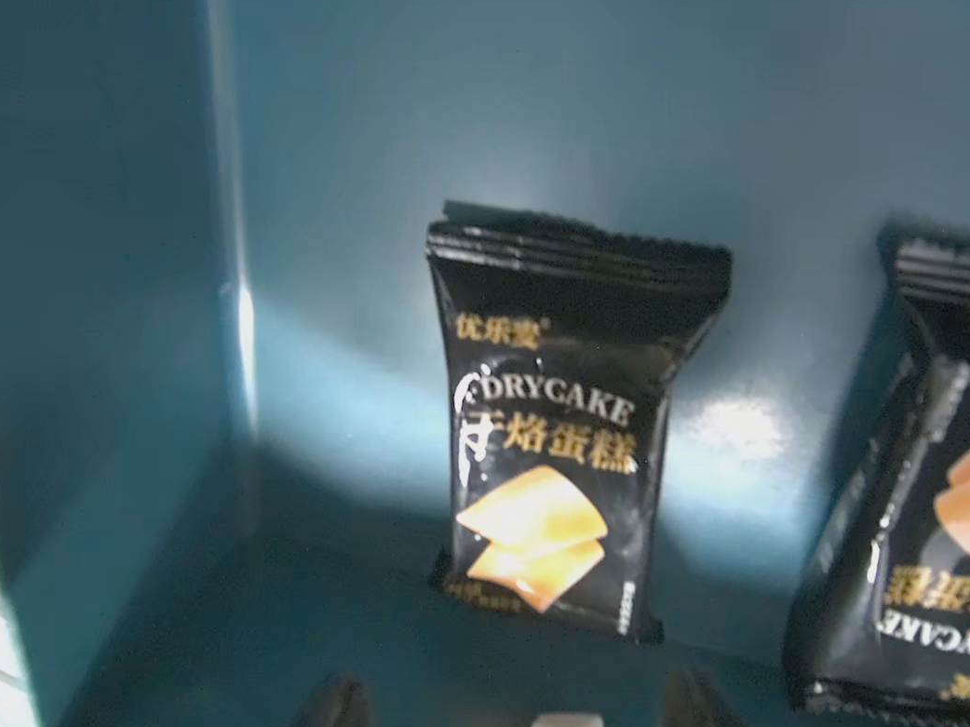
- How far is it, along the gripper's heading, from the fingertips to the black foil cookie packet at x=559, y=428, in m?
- approx. 0.036m
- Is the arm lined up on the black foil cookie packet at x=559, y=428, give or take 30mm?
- yes
